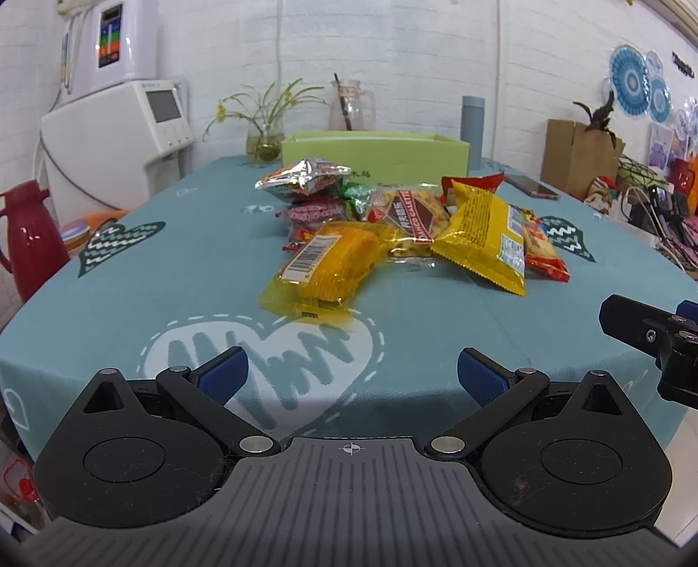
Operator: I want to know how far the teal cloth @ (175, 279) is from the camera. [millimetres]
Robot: 276
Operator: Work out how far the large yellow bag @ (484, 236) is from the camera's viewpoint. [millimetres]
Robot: 266
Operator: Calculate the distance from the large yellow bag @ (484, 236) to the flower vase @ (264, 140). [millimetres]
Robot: 684
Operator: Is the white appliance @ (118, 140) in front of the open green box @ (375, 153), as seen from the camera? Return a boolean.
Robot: False
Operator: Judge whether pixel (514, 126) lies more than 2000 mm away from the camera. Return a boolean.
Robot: False
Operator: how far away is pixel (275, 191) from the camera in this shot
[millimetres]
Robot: 333
